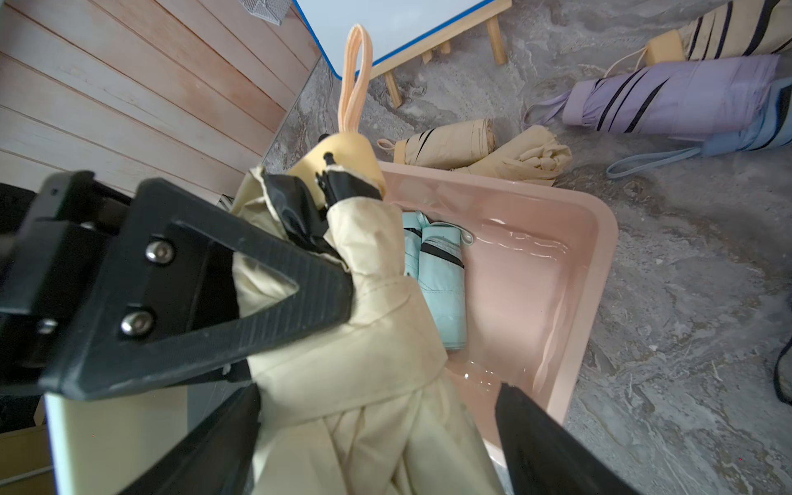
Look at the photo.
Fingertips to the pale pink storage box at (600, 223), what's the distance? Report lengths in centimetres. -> 22.6
